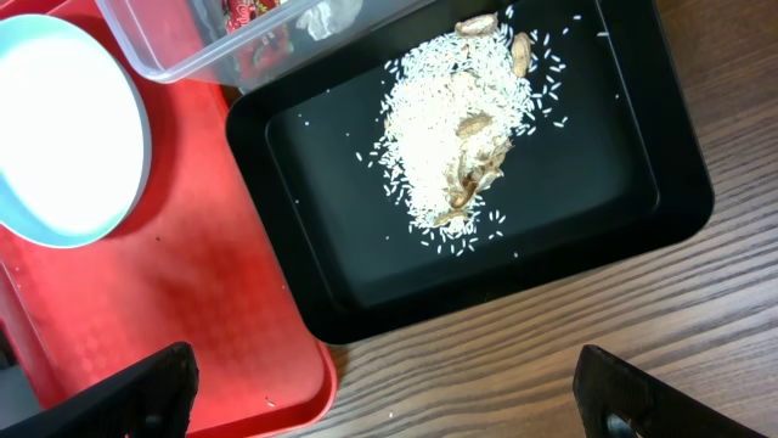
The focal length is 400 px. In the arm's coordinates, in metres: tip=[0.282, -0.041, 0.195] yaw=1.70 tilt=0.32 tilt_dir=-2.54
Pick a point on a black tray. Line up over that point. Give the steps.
Black tray: at (603, 194)
Where the gripper would land: (427, 227)
Error right in the picture ≈ 0.121 m
Error up in the picture ≈ 0.028 m
Picture right, in the arm's axes = (cos(yaw), sin(yaw)) = (cos(1.70), sin(1.70)) = (-0.129, 0.992)
Picture up, in the arm's axes = (-sin(yaw), cos(yaw)) = (-0.992, -0.129)
Move = error right × picture right + error up × picture up = 0.121 × (-0.129, 0.992) + 0.028 × (-0.992, -0.129) = (-0.043, 0.116) m
New position = tip + move = (0.282, -0.041) + (-0.043, 0.116) = (0.239, 0.075) m
Distance to move = √((-0.043)² + 0.116²) = 0.124 m
Lined up to begin with (within 0.02 m)? 0.124 ≥ 0.02, so no
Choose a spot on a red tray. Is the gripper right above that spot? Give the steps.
Red tray: at (176, 280)
Where the gripper would land: (427, 227)
Error right in the picture ≈ -0.215 m
Error up in the picture ≈ -0.055 m
Picture right, in the arm's axes = (cos(yaw), sin(yaw)) = (cos(1.70), sin(1.70)) = (-0.129, 0.992)
Picture up, in the arm's axes = (-sin(yaw), cos(yaw)) = (-0.992, -0.129)
Move = error right × picture right + error up × picture up = -0.215 × (-0.129, 0.992) + (-0.055) × (-0.992, -0.129) = (0.082, -0.206) m
New position = tip + move = (0.282, -0.041) + (0.082, -0.206) = (0.364, -0.247) m
Distance to move = √(0.082² + (-0.206)²) = 0.222 m
Lined up (within 0.02 m)? 0.222 ≥ 0.02, so no
